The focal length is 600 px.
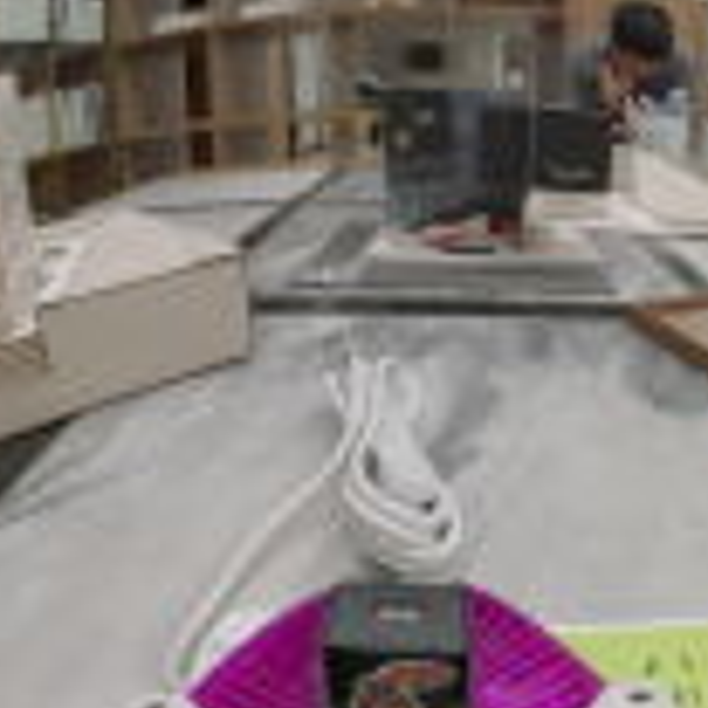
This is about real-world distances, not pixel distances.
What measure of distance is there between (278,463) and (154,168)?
334.3cm

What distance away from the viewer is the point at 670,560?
251 millimetres

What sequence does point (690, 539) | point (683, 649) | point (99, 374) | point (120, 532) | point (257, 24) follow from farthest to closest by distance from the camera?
point (257, 24), point (99, 374), point (120, 532), point (690, 539), point (683, 649)

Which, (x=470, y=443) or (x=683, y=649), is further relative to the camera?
(x=470, y=443)

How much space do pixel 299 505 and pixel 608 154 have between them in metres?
0.545

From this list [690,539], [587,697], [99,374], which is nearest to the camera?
[587,697]

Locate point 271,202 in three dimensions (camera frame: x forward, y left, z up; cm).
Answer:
(115.4, 16.4, 29.8)

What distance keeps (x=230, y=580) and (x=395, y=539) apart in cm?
7.7

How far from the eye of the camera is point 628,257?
2.408ft

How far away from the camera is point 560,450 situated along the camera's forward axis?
0.346 meters

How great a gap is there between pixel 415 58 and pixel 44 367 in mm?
6236

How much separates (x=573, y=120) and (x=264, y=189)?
0.862m

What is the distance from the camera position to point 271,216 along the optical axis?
3.348ft

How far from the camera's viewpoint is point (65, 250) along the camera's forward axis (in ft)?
1.679

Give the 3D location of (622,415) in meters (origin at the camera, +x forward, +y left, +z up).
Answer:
(0.378, -0.181, -0.041)

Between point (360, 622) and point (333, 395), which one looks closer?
point (360, 622)

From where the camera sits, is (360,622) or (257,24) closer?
(360,622)

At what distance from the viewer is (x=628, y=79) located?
64.21 inches

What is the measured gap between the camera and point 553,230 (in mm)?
766

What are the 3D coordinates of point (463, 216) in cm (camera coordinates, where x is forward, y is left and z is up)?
(81.2, -15.1, 19.2)

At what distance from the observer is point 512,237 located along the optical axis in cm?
75.5

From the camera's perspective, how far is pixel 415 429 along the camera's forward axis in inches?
14.79

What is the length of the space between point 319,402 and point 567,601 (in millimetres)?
226
